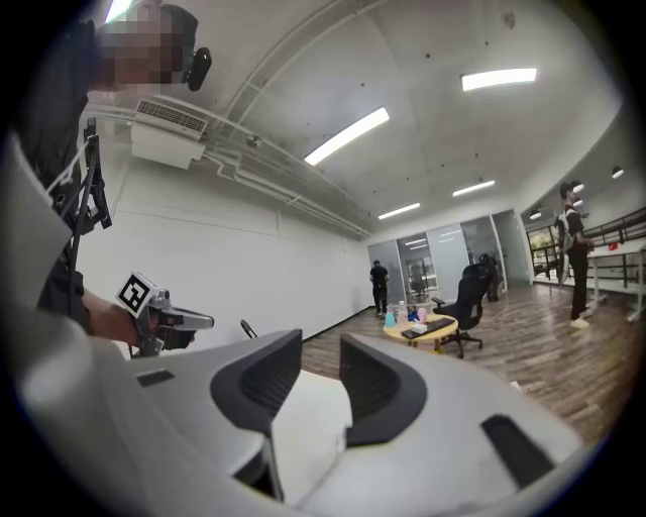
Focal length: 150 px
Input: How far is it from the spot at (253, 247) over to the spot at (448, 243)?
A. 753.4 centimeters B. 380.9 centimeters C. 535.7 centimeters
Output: C
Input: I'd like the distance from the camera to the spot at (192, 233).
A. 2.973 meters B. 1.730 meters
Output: B
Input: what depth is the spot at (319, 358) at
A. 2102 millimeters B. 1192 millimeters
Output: A
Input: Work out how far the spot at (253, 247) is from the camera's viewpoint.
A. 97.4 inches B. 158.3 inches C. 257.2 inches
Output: A
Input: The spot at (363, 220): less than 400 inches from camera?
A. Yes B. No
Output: A
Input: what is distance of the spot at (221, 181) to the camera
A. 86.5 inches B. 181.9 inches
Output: A
